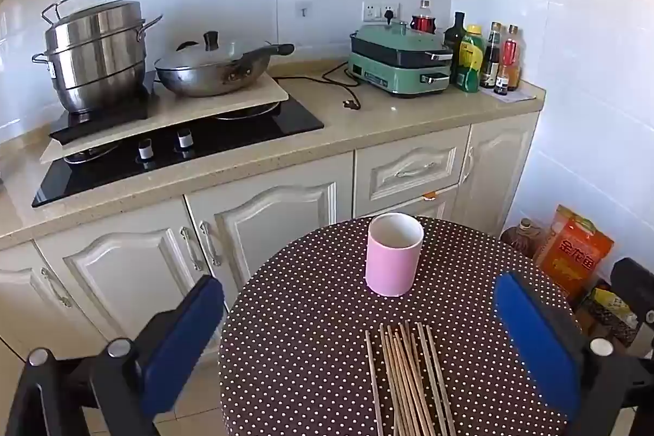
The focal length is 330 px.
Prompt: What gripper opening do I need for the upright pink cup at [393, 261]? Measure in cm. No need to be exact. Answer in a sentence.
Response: The upright pink cup at [393, 261] is approximately 8 centimetres in width.

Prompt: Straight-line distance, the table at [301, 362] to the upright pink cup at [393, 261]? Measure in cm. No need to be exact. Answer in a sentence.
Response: The table at [301, 362] and the upright pink cup at [393, 261] are 19 centimetres apart.

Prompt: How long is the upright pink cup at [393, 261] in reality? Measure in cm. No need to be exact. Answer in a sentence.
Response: The maximum extent of the upright pink cup at [393, 261] is roughly 13 centimetres.

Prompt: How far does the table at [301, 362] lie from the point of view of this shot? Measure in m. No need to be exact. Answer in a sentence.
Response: The z-distance from the camera to the table at [301, 362] is 0.40 metres.

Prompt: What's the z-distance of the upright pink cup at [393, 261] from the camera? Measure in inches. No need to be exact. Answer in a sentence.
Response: The estimated depth of the upright pink cup at [393, 261] from the camera is 18 inches.

